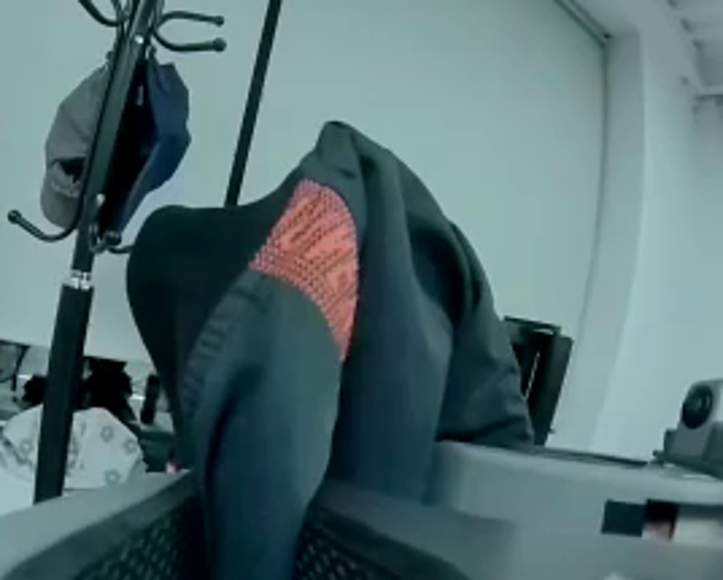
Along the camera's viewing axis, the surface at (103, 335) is 799 millimetres out.
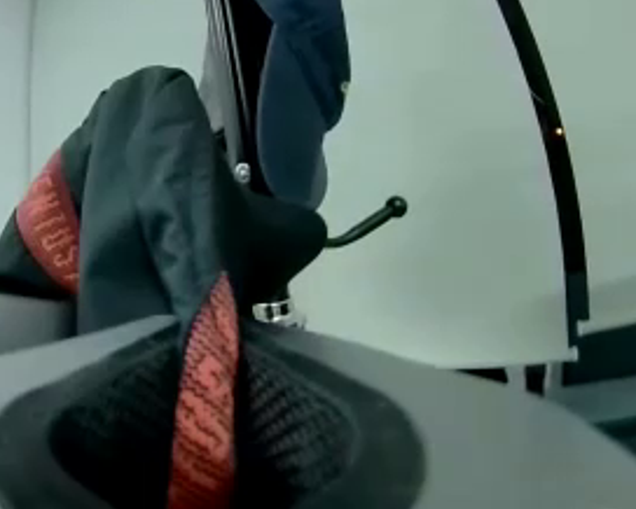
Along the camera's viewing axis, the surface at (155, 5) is 738 millimetres out.
